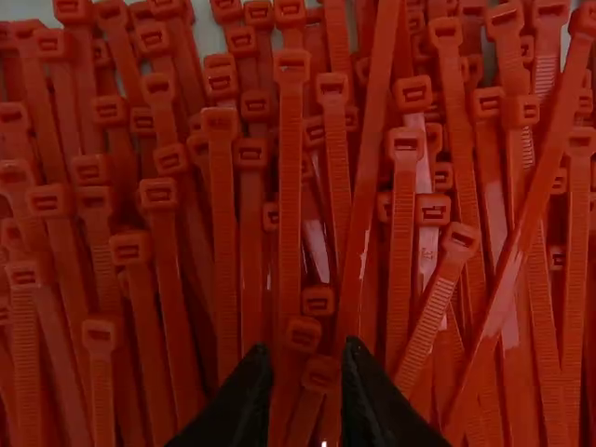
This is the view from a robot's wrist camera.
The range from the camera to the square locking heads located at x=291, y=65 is 3.8 inches.
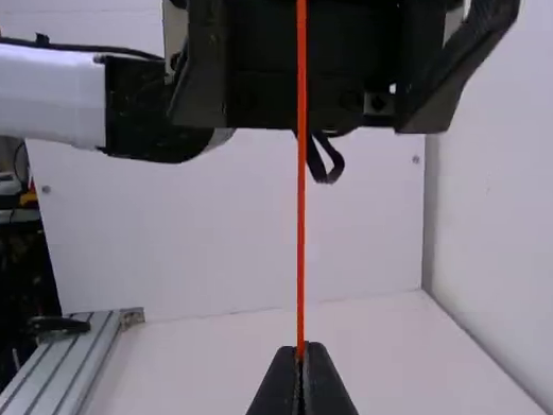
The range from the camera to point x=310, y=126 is 6.3 inches.
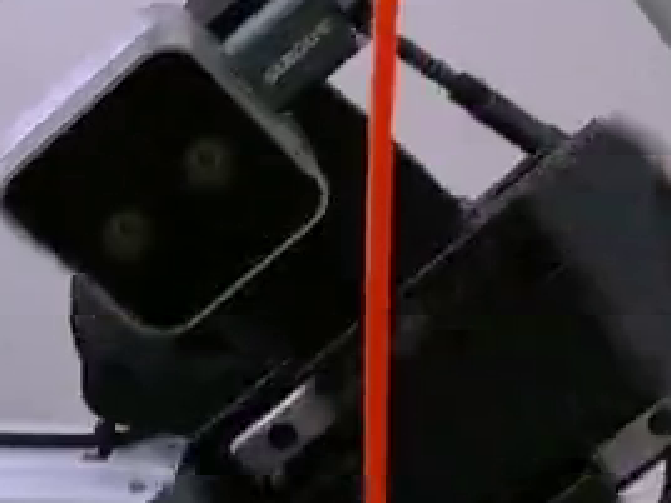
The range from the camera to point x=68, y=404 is 33.3 inches.
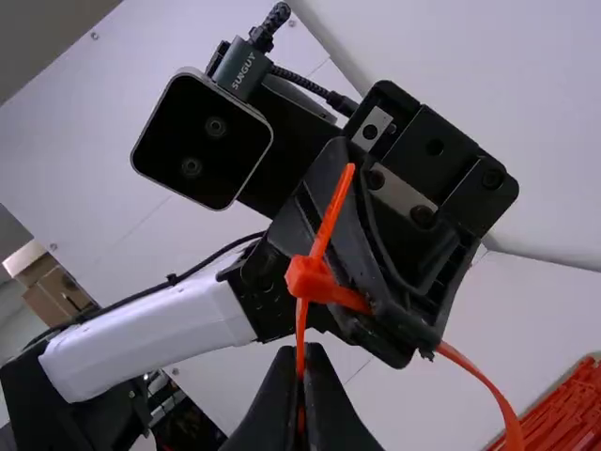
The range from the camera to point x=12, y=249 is 117.1 inches.
